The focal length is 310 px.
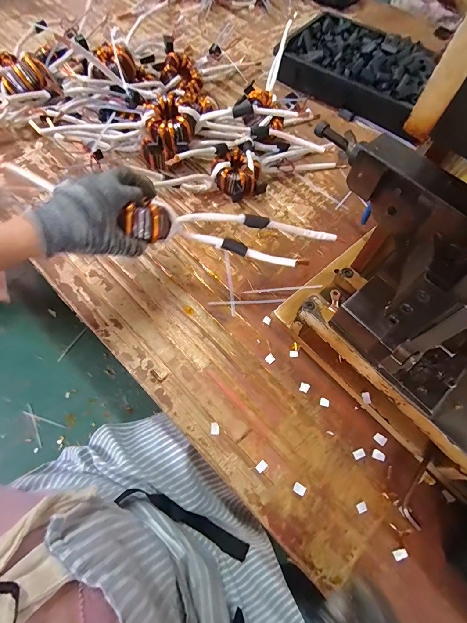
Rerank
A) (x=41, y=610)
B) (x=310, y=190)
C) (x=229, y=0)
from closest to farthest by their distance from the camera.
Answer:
(x=41, y=610) → (x=310, y=190) → (x=229, y=0)

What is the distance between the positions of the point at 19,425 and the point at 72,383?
0.18 metres

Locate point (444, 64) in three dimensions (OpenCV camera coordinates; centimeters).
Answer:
(10.3, -12.0, 15.1)

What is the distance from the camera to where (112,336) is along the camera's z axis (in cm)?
41.5

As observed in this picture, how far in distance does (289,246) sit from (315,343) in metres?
0.17

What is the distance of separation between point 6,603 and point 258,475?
0.25 m

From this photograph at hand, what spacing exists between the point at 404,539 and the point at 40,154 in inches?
30.38

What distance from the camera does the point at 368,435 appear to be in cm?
37.8

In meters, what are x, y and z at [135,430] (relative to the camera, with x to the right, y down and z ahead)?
(-0.150, 0.182, 0.475)

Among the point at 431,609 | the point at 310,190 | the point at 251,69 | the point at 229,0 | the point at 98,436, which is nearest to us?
the point at 431,609

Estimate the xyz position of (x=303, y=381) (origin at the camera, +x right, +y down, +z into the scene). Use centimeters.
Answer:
(9.0, 9.0, 40.2)

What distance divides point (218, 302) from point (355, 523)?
309 mm

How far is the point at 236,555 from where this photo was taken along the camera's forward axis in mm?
468

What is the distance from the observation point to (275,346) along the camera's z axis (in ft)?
1.39

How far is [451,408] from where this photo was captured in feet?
1.02

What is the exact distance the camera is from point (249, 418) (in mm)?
380

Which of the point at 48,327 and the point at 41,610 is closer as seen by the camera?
the point at 41,610

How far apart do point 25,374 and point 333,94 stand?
3.892 feet

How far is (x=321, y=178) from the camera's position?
57.2cm

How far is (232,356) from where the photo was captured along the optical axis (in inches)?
16.35

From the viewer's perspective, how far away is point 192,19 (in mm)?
764

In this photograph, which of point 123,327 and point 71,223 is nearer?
point 71,223

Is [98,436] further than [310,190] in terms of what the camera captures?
No
